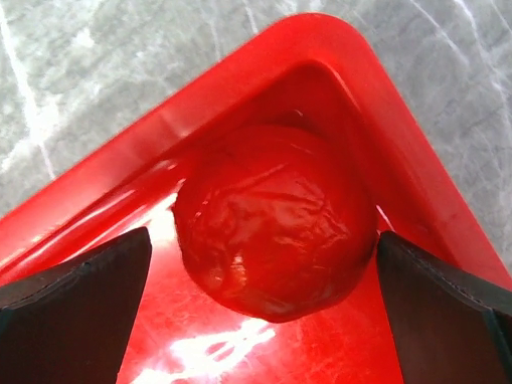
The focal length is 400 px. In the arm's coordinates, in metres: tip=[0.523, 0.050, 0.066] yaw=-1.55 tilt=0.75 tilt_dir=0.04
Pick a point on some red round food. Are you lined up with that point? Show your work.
Red round food: at (272, 224)
Where the gripper would land if lowered straight down: (260, 240)
Offset right in the picture ≈ 0.006 m
Offset up in the picture ≈ 0.012 m
Picture right, in the arm's axes = (cos(yaw), sin(yaw)) = (cos(-1.55), sin(-1.55)) = (0.021, -1.000)
Picture up, in the arm's axes = (-sin(yaw), cos(yaw)) = (1.000, 0.021)
Move = offset right × picture right + offset up × picture up = 0.006 × (0.021, -1.000) + 0.012 × (1.000, 0.021) = (0.012, -0.006) m
Goal = tip + move = (0.523, 0.050) + (0.012, -0.006) = (0.535, 0.044) m
Distance to move = √(0.012² + (-0.006)²) = 0.013 m
Lined up (within 0.02 m)? 0.013 < 0.02, so yes
